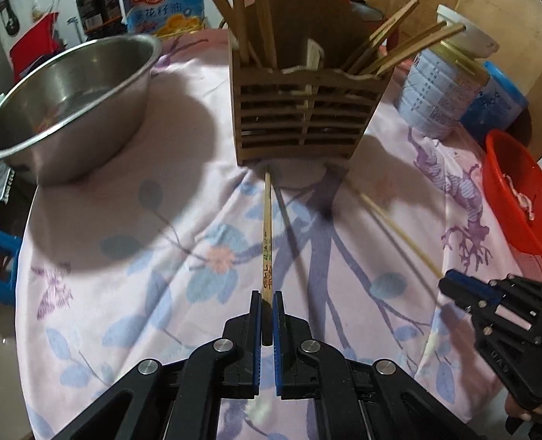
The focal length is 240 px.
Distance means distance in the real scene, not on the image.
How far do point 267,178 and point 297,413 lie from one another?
0.737 feet

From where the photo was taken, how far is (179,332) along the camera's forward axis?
0.18m

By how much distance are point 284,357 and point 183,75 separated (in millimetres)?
438

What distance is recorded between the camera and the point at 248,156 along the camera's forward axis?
255 mm

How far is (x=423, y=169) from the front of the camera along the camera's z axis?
0.984ft

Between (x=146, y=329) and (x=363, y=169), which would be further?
(x=363, y=169)

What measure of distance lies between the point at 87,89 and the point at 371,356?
53.2cm

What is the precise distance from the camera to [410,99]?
12.91 inches

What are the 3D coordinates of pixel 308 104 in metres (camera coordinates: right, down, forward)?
(0.035, -0.107, 0.205)

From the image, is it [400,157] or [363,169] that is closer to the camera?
[363,169]

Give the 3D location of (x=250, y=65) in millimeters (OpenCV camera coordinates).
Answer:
(-15, -123, 163)

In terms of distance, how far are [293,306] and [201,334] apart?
8.2cm

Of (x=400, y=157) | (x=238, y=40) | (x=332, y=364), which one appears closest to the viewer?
(x=332, y=364)

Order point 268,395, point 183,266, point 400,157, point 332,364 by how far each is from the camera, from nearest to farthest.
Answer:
point 332,364 → point 268,395 → point 183,266 → point 400,157

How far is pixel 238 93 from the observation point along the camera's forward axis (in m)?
0.18

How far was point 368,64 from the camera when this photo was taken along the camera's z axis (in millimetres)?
193

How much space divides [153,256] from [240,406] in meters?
0.15

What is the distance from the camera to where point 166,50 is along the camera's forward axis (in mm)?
368

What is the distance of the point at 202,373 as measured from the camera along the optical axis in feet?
0.20

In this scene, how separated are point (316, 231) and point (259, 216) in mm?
58

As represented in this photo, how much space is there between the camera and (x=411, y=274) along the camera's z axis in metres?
0.22

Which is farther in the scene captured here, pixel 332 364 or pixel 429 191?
pixel 429 191

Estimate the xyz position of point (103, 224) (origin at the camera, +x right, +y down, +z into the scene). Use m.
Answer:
(-0.179, 0.002, 0.214)
